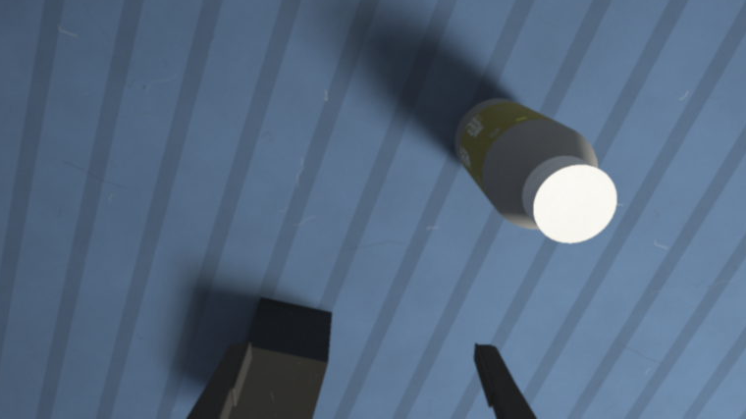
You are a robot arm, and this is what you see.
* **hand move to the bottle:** right by 2.6 inches, up by 1.3 inches and forward by 2.6 inches
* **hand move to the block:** left by 1.7 inches, down by 3.5 inches and forward by 4.2 inches
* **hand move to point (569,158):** right by 3.0 inches, up by 1.5 inches and forward by 2.5 inches
